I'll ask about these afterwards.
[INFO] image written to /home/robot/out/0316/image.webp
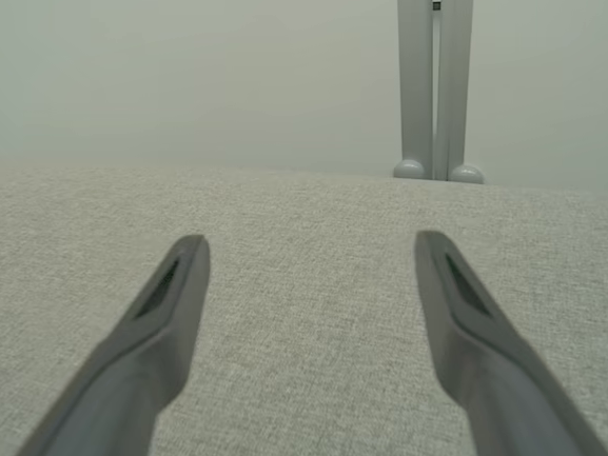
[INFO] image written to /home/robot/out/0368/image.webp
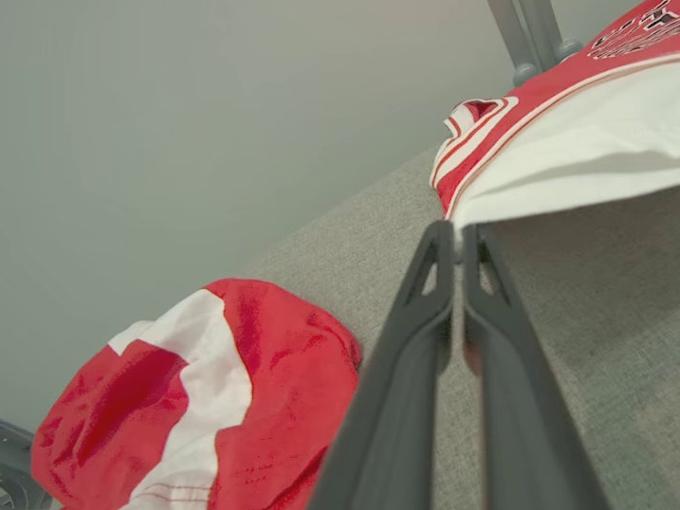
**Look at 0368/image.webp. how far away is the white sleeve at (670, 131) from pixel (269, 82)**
Roughly 53.5 centimetres.

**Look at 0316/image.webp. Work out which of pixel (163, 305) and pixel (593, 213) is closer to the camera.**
Pixel (163, 305), it seems.

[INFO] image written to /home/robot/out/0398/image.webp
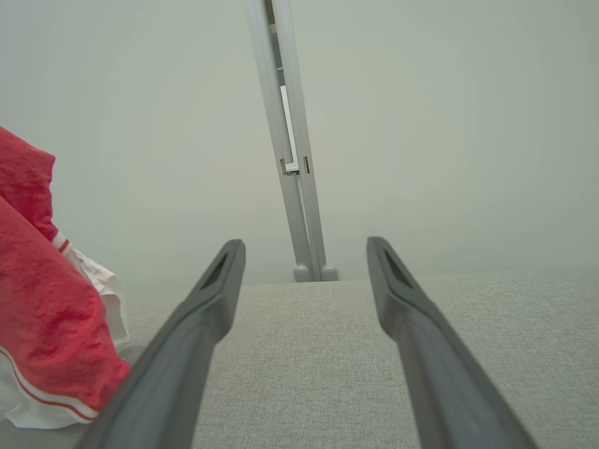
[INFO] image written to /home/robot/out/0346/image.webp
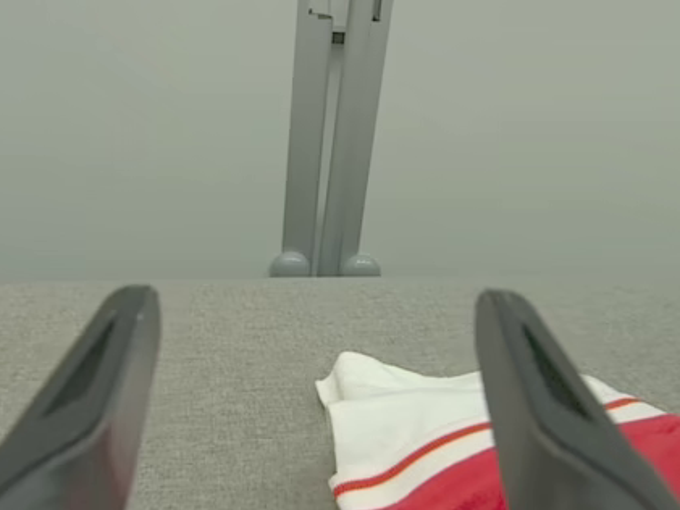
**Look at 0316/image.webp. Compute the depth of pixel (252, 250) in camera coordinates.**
Looks like 27.8 centimetres.

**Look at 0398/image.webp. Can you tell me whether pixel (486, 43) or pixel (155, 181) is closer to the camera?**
Pixel (486, 43), it seems.

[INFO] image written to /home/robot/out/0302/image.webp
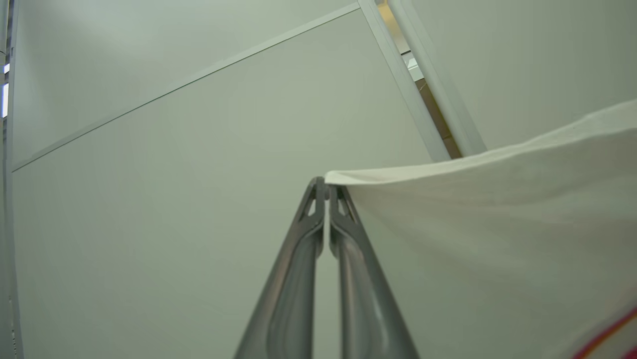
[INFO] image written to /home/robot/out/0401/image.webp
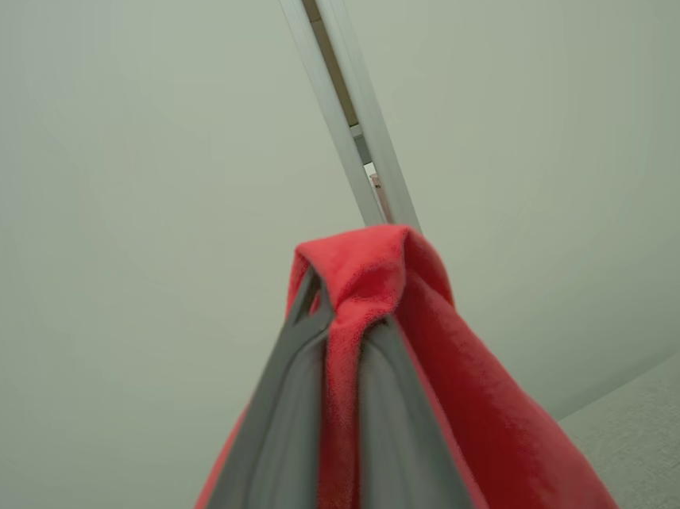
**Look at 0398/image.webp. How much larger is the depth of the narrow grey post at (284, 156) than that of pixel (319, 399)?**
About 41.3 centimetres further away.

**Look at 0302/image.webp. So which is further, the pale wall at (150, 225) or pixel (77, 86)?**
Pixel (77, 86) is deeper.

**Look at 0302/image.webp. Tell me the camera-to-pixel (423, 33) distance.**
Maybe 46.4 centimetres.

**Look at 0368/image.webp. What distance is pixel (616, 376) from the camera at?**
About 15.5 centimetres.

